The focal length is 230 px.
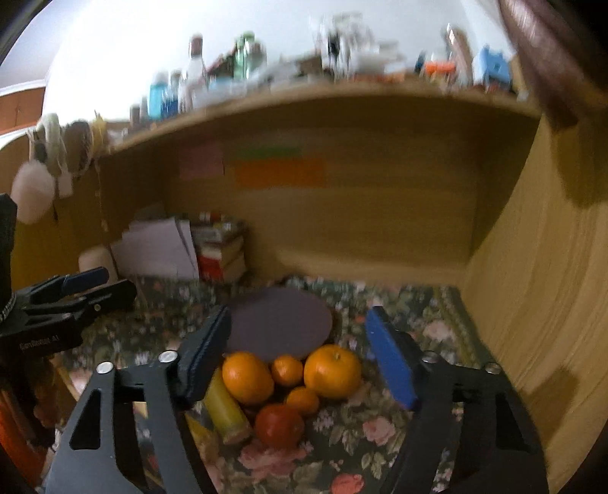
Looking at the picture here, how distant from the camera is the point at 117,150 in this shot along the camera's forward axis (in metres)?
0.33

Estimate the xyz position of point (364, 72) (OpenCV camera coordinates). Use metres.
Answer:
(0.077, -0.207, 0.205)

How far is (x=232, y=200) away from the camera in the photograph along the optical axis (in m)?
0.53

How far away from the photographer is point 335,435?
0.18 m

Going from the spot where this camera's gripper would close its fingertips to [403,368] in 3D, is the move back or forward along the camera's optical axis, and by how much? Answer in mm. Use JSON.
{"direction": "back", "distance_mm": 61}

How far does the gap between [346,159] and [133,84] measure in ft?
2.47

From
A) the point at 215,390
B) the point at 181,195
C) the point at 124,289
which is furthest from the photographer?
the point at 181,195

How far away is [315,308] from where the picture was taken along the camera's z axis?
0.39 metres

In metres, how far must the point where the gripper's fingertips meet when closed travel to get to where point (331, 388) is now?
0.14

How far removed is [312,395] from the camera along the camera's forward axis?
0.21 meters

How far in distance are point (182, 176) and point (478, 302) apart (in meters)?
0.73

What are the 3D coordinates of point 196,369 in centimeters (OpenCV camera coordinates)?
(-3.5, 4.1, 6.8)

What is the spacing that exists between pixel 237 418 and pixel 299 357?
121 millimetres

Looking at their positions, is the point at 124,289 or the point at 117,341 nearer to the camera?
the point at 124,289

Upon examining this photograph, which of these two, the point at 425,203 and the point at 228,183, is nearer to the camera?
the point at 425,203

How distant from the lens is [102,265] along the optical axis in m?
0.36

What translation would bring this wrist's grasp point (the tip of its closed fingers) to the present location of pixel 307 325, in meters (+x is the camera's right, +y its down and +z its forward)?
(0.015, 0.081, 0.230)

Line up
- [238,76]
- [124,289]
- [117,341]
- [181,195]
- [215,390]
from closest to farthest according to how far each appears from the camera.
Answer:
[124,289], [215,390], [117,341], [238,76], [181,195]

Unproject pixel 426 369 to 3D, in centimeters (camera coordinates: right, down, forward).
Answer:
(4.4, 4.1, 6.4)

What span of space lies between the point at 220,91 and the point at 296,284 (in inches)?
15.41

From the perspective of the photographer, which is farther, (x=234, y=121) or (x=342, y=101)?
(x=234, y=121)

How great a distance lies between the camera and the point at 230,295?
17.57 inches

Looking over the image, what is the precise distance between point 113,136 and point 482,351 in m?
0.79

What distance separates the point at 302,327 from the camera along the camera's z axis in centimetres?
35.8

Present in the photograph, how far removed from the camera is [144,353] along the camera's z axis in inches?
10.76

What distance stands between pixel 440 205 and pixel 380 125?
192 millimetres

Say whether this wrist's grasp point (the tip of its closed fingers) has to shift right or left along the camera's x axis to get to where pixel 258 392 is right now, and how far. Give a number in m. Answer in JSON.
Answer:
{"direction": "left", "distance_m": 0.041}
